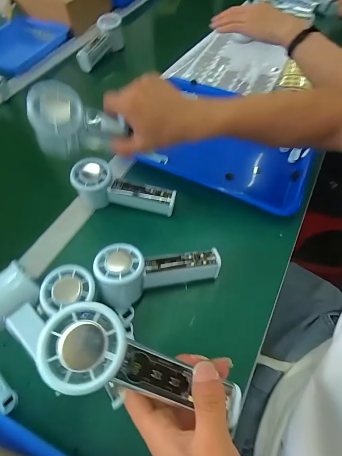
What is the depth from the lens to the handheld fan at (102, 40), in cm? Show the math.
Edge pixels: (76, 58), (121, 25)
True span across the view ≈ 13.2 cm
Span in the image = √((121 − 76)² + (58 − 25)²) = 56 px
Focal length ≈ 250 px
Depth = focal length × true span ÷ span in the image = 250 × 13.2 ÷ 56 = 58.9 cm
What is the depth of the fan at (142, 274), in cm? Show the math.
Edge pixels: (99, 291), (216, 249)
True span across the view ≈ 15.3 cm
Span in the image = √((216 − 99)² + (291 − 249)²) = 124 px
Depth = focal length × true span ÷ span in the image = 250 × 15.3 ÷ 124 = 30.8 cm
